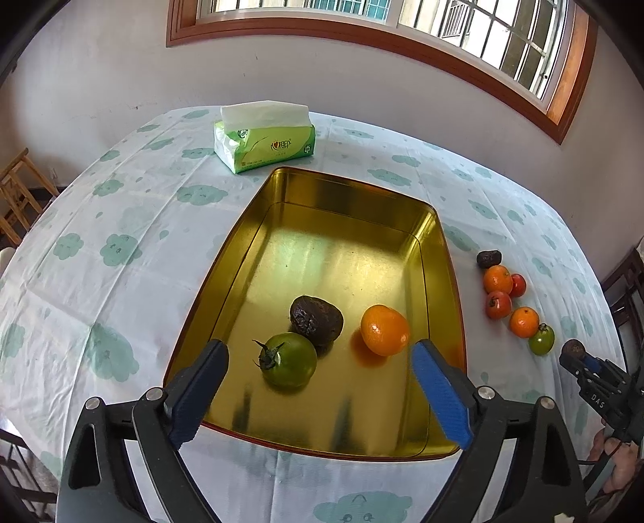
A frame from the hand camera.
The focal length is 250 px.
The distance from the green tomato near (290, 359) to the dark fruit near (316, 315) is 0.04 metres.
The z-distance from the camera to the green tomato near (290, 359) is 0.14 metres.
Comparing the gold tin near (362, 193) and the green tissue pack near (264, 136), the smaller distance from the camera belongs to the gold tin.
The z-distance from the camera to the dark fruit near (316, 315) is 0.16 metres.
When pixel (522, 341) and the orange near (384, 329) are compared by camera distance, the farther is pixel (522, 341).
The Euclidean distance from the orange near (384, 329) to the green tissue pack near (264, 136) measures 0.28 metres.
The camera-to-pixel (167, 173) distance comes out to 0.29 metres.
